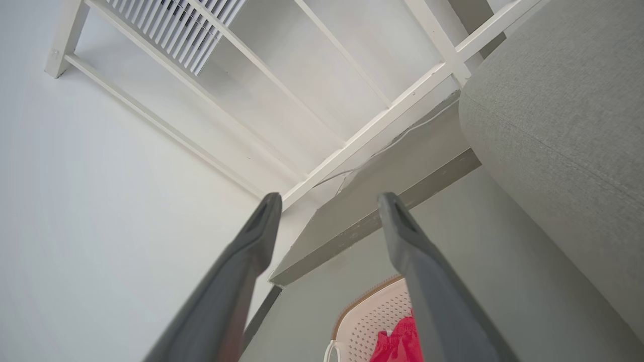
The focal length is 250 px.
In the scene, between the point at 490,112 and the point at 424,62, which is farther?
the point at 424,62

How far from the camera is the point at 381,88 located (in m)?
0.965

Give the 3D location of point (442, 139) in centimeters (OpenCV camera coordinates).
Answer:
(38.2, -12.2, 78.1)

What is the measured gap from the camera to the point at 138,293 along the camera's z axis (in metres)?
0.805

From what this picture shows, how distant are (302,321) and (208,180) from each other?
615 mm

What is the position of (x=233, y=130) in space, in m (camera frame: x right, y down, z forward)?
(-0.350, -0.187, 0.971)

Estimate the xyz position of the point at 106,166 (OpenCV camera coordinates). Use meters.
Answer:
(-0.694, -0.035, 0.769)

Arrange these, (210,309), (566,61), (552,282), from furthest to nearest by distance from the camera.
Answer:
1. (552,282)
2. (566,61)
3. (210,309)

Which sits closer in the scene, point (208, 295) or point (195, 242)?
point (208, 295)

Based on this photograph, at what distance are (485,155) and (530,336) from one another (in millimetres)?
317

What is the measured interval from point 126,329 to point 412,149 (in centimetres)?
114.7

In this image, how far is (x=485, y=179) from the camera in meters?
0.656

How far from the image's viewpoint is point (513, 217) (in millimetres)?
540

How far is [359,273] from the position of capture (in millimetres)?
792

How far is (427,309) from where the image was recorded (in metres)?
0.063

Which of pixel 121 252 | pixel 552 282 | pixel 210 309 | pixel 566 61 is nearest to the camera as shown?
pixel 210 309

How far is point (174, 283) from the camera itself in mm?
863

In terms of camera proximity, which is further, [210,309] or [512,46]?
[512,46]

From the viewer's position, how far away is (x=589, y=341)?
337 millimetres

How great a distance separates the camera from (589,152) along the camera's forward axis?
0.216 metres

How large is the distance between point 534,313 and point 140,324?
3.596 feet

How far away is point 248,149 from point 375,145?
52.2 centimetres

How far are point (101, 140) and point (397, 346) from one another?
1008 millimetres
